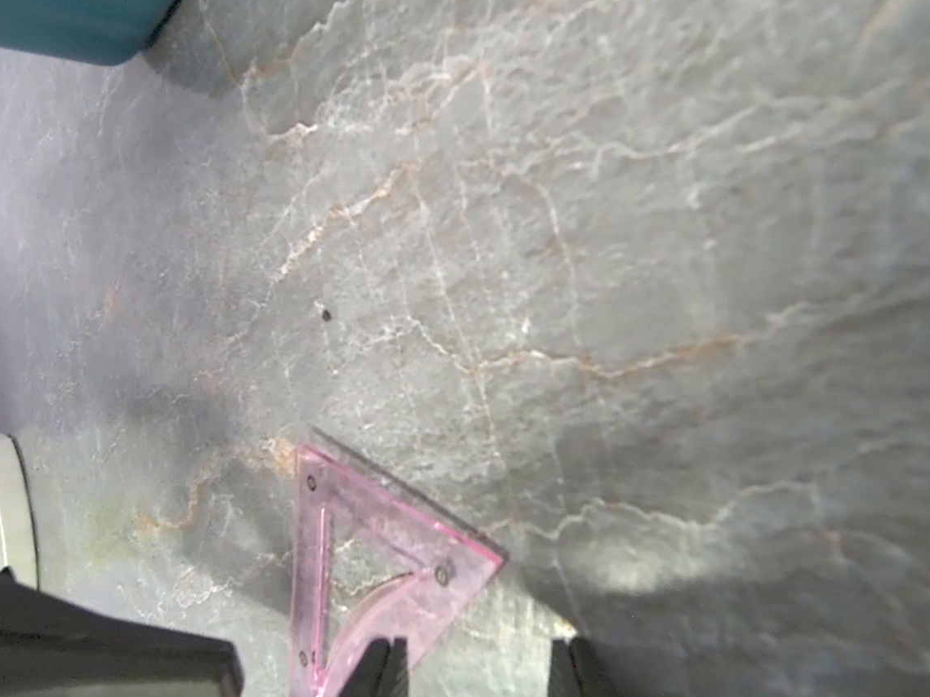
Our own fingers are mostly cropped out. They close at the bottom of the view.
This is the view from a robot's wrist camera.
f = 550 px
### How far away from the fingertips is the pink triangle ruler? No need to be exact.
About 3 cm.

